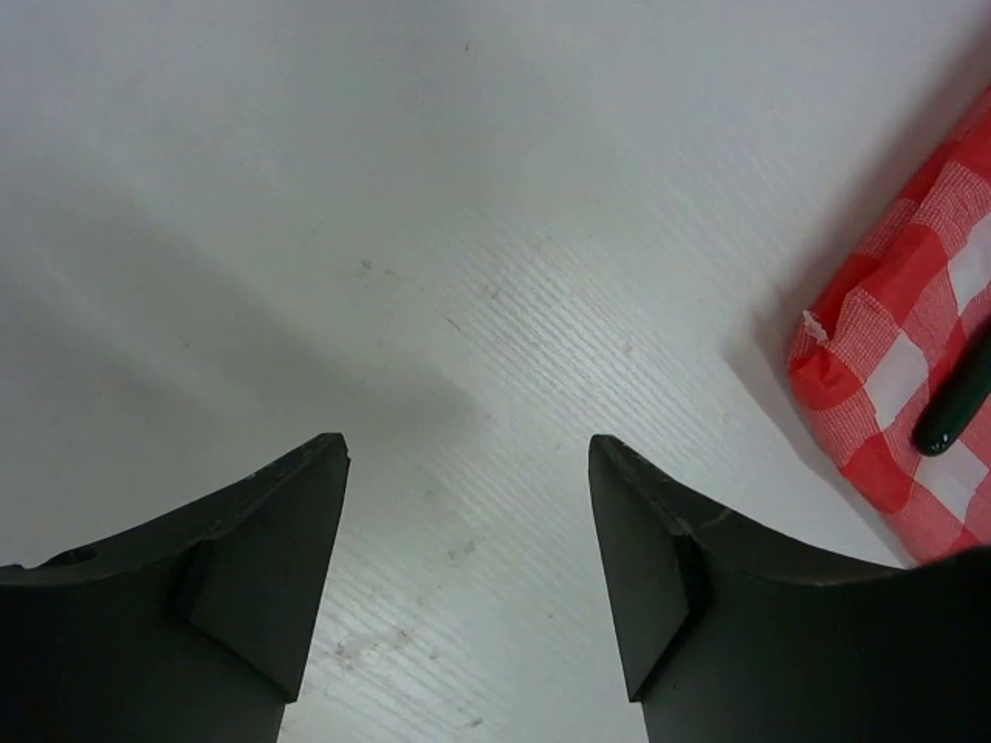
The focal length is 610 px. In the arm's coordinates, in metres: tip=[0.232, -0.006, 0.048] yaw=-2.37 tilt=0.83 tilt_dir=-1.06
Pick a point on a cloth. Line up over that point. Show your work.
Cloth: pixel (892, 321)
Spot straight below the gripper: (442, 418)
Error right in the image ≈ 0.146 m
Error up in the image ≈ 0.030 m
Image right, in the arm's axes = (cos(yaw), sin(yaw)) = (cos(-2.37), sin(-2.37)) = (-0.717, -0.697)
Image up, in the arm's axes = (-sin(yaw), cos(yaw)) = (0.697, -0.717)
Move = error right × image right + error up × image up = 0.146 × (-0.717, -0.697) + 0.030 × (0.697, -0.717) = (-0.084, -0.123) m
New position = tip + move = (0.232, -0.006) + (-0.084, -0.123) = (0.148, -0.129) m
Distance to move = √((-0.084)² + (-0.123)²) = 0.149 m
Lined up to begin with (within 0.02 m)? 0.149 ≥ 0.02, so no
